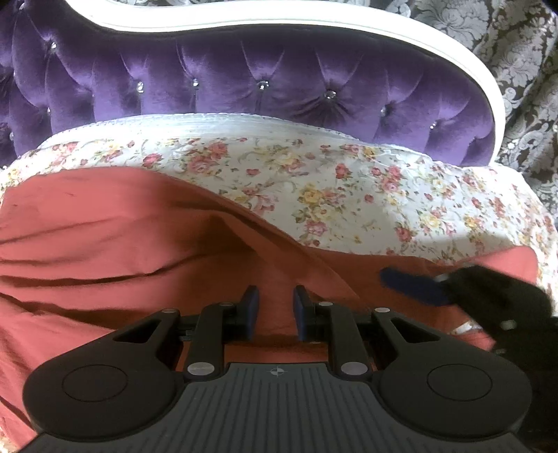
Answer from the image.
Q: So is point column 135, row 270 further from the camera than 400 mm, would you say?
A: No
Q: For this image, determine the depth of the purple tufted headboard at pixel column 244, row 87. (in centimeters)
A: That's 32.2 cm.
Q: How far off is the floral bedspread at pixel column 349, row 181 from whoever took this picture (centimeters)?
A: It's about 31.2 cm away.
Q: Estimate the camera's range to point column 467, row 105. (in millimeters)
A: It's about 306 mm away.
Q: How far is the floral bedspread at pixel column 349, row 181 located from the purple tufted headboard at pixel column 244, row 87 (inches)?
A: Straight line: 7.7 in.
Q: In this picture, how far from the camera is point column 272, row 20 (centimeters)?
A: About 26.1 cm from the camera.
